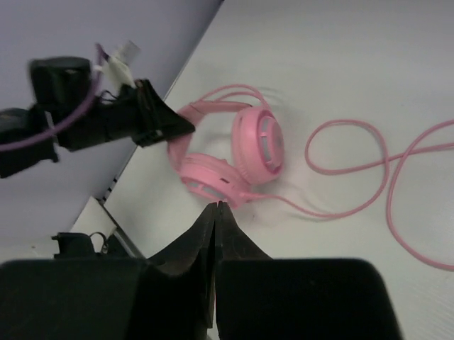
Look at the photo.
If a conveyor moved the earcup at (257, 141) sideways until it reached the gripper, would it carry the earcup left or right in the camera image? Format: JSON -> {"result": "left"}
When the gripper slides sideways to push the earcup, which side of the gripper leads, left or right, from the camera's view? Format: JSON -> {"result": "right"}
